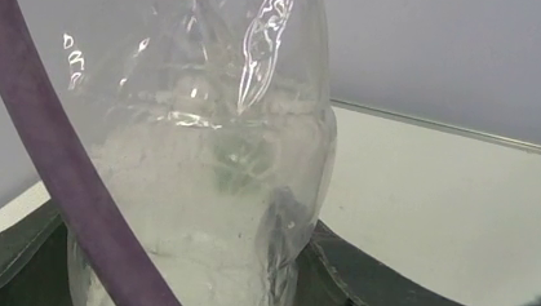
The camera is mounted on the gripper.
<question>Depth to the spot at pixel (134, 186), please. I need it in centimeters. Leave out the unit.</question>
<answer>8.8</answer>
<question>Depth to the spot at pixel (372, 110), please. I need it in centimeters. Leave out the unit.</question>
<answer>95.6</answer>
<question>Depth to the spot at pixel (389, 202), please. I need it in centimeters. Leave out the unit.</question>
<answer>73.1</answer>
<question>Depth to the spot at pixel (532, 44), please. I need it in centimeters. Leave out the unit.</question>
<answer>79.9</answer>
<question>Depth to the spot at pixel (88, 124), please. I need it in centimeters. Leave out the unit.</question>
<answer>8.9</answer>
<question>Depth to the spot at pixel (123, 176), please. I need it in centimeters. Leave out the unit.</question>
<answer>8.8</answer>
